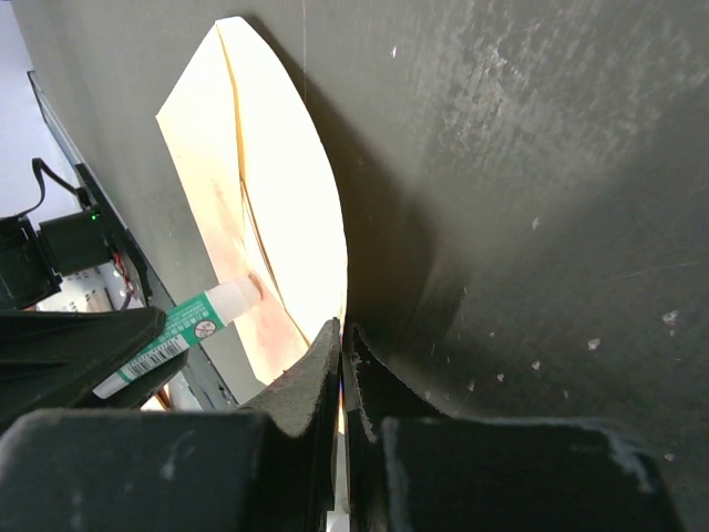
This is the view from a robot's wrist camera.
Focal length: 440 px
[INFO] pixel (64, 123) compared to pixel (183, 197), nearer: pixel (183, 197)
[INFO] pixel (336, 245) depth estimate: 13.6 cm
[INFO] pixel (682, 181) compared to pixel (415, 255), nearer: pixel (682, 181)
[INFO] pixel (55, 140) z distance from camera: 62.6 cm
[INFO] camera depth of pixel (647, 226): 6.6 cm
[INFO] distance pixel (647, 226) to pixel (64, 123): 62.7 cm
